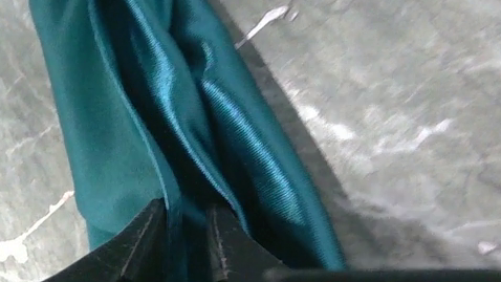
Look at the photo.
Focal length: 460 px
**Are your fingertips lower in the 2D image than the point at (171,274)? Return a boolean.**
False.

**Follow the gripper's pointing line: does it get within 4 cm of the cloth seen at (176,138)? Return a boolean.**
True

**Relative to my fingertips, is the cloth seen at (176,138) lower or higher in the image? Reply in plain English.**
The cloth seen at (176,138) is higher in the image.

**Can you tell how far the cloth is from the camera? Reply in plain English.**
Its depth is about 14.6 cm.

